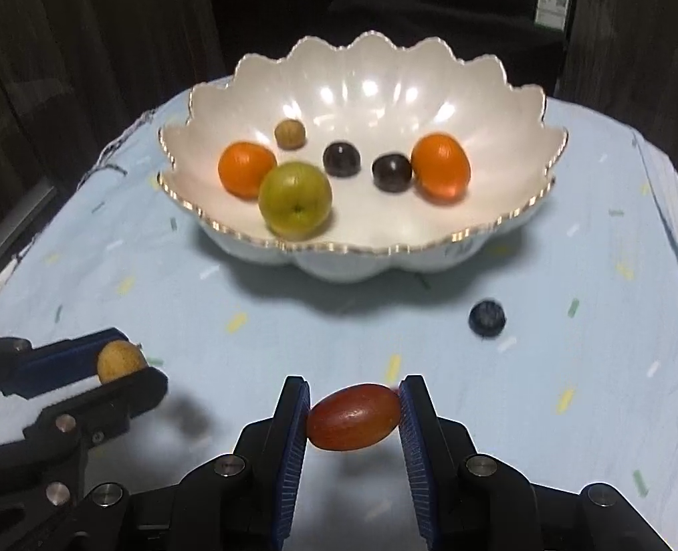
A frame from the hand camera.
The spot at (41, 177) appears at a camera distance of 47cm.
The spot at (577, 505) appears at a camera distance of 6cm.
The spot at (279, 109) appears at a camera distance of 35cm.
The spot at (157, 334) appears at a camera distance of 24cm.
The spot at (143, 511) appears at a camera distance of 7cm.
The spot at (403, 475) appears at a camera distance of 18cm.
